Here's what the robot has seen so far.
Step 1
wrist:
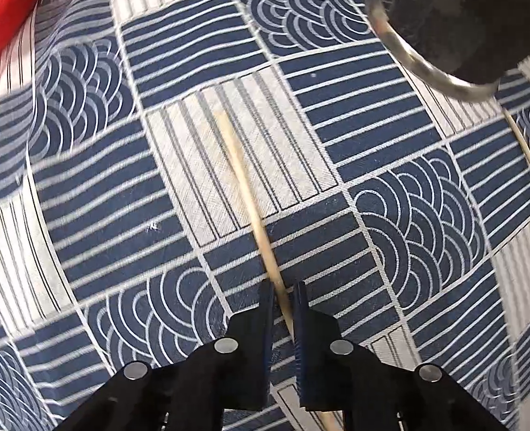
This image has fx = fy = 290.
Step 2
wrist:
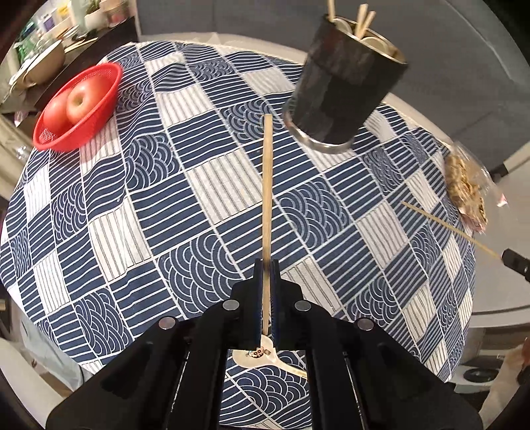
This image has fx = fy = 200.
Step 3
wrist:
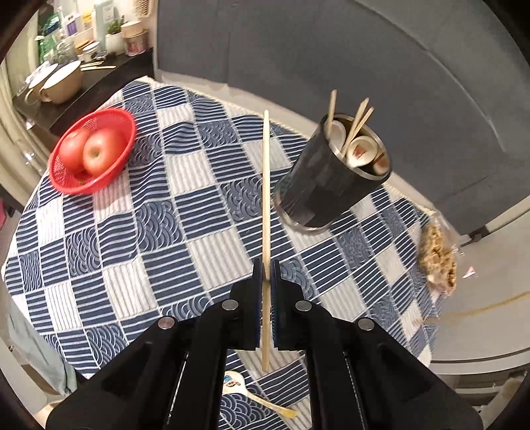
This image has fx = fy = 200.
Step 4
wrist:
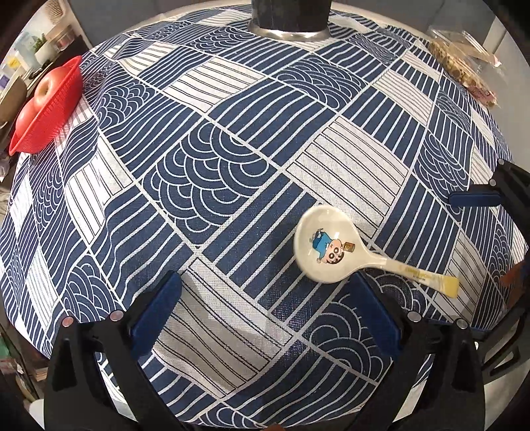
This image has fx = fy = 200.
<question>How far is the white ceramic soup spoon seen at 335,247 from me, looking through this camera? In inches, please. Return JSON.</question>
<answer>{"result_in": 4}</answer>
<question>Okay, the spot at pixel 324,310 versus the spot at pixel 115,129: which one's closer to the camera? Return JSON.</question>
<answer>{"result": "spot at pixel 324,310"}</answer>
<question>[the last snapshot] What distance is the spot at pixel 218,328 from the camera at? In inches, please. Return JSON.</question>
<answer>{"result_in": 4}</answer>
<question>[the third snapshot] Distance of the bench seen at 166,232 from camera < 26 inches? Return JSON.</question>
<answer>{"result": true}</answer>
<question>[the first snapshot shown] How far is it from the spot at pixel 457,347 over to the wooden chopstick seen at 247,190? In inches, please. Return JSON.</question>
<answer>{"result_in": 6}</answer>
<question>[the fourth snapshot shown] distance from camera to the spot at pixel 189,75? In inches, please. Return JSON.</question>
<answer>{"result_in": 6}</answer>
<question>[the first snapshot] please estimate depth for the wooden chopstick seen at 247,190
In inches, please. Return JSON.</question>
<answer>{"result_in": 5}</answer>
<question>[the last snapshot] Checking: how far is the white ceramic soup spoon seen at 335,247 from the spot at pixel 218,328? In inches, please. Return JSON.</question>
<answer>{"result_in": 3}</answer>
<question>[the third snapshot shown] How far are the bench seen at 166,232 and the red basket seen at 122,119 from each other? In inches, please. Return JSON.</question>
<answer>{"result_in": 8}</answer>
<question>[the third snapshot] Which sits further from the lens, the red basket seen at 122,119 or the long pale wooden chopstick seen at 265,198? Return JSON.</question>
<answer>{"result": "red basket"}</answer>
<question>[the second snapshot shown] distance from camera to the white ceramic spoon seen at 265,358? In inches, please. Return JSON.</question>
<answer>{"result_in": 7}</answer>
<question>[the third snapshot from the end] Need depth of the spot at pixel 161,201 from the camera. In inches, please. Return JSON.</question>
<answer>{"result_in": 8}</answer>
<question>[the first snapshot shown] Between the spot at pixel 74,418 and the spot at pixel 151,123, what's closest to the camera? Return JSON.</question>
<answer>{"result": "spot at pixel 74,418"}</answer>
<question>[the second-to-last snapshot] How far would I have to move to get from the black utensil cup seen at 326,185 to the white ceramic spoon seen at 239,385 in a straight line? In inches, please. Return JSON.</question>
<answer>{"result_in": 11}</answer>
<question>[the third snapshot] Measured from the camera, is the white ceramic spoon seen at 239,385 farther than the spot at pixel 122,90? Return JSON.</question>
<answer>{"result": false}</answer>
